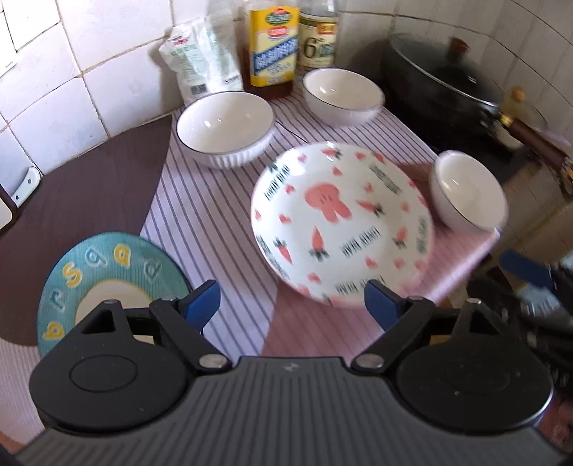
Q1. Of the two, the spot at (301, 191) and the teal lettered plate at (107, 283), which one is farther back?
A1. The spot at (301, 191) is the more distant one.

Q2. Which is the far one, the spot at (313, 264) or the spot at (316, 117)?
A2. The spot at (316, 117) lies farther out.

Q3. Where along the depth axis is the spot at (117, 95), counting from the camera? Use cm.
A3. It's roughly 31.7 centimetres from the lens.

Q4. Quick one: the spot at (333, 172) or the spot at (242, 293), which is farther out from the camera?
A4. The spot at (333, 172) is further.

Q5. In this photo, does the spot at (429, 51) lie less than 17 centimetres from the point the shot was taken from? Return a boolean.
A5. false

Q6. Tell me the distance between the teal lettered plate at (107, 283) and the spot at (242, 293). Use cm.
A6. Roughly 14.7 centimetres.

